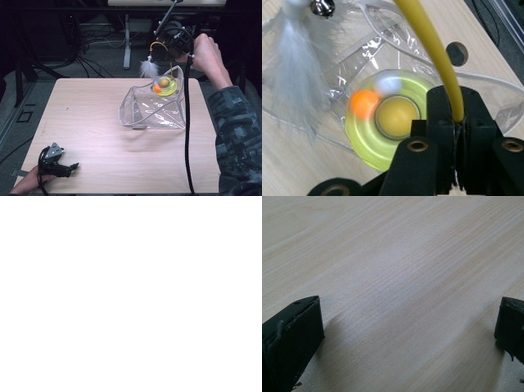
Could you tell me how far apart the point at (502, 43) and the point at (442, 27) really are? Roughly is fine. 89 centimeters
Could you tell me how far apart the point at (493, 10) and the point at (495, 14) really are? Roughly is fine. 2 centimeters
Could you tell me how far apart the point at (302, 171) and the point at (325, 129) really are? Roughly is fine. 7 centimeters
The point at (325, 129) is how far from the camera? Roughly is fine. 43 centimeters
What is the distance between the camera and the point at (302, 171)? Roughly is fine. 42 centimeters
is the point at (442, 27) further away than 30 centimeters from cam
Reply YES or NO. YES
